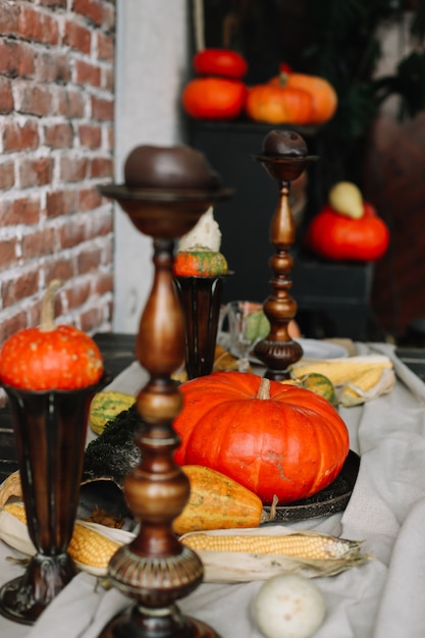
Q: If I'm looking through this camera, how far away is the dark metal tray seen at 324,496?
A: 1.73m
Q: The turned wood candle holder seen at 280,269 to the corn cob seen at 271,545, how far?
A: 0.67m
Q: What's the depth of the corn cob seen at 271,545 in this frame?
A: 1.54m
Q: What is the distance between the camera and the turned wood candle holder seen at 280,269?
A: 2.10m
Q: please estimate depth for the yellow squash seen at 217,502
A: 1.60m
